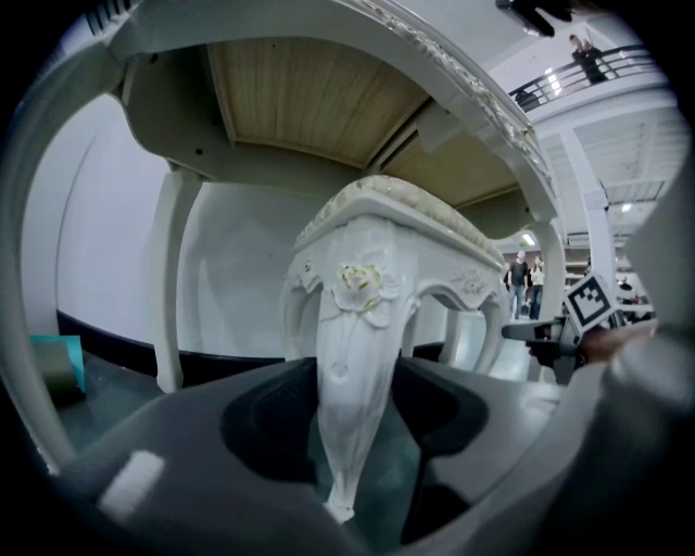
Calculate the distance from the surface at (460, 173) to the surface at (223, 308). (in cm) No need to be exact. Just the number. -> 69
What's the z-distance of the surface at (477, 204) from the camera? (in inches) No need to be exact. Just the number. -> 19
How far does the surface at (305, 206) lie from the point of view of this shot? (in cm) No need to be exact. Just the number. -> 43
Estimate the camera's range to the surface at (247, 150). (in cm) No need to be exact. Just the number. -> 27
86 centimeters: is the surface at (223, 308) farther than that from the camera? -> no
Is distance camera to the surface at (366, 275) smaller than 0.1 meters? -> yes
